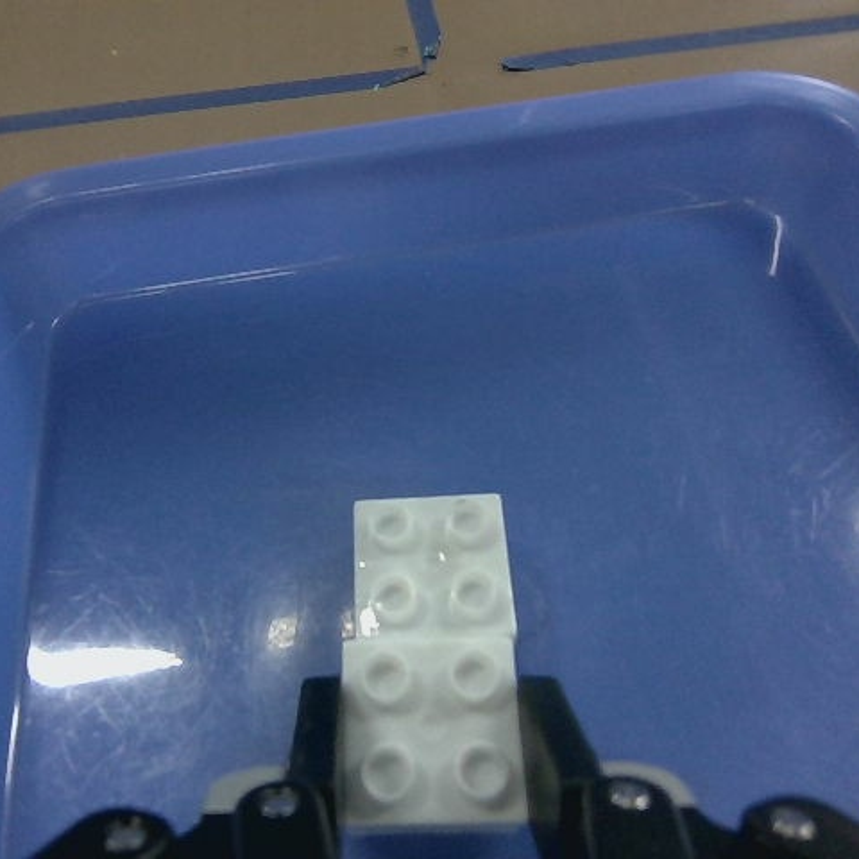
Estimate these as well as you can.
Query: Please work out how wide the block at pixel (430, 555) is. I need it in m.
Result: 0.031 meters
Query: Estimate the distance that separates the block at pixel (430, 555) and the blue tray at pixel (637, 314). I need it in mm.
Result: 104 millimeters
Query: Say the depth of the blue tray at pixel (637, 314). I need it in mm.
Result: 231 millimeters
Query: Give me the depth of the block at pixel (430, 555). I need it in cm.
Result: 17.1 centimeters
